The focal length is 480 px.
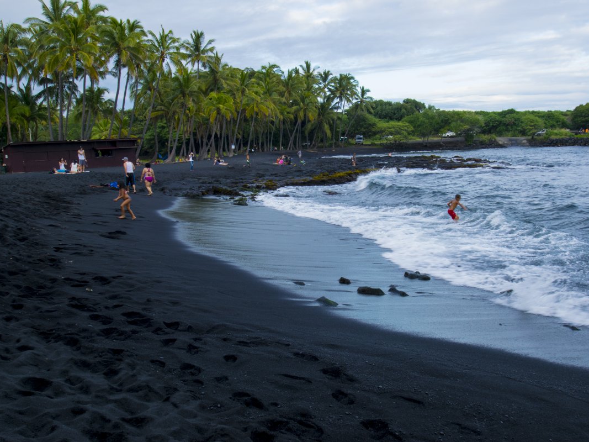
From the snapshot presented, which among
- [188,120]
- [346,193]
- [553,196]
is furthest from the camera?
[188,120]

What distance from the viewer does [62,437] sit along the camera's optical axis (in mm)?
2696

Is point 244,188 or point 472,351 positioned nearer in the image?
point 472,351

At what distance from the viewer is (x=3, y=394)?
3074mm

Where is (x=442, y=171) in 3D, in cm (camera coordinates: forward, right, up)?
(3657, 1145, 382)

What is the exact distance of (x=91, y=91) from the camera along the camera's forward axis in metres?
38.2

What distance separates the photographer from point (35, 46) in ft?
117

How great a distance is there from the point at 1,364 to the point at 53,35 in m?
35.3

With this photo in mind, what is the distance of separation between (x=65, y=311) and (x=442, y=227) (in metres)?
10.1

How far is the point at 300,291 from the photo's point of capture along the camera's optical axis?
6.73 meters

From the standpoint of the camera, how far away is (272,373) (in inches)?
151

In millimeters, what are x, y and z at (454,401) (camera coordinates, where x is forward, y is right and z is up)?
(3547, 1198, -1353)

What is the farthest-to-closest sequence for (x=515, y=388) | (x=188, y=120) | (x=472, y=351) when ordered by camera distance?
(x=188, y=120) → (x=472, y=351) → (x=515, y=388)

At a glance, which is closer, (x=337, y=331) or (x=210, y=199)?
(x=337, y=331)

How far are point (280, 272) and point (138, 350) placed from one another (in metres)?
3.94

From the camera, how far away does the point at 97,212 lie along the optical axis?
41.7 feet

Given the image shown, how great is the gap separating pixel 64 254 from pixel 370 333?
4.83m

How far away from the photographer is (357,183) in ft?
92.4

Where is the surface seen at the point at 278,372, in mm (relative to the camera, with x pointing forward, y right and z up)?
(3871, -129, -1227)

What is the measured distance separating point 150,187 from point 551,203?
51.8ft

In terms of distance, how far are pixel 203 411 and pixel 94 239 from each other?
261 inches

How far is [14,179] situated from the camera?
66.4 feet

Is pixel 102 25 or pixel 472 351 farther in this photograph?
pixel 102 25
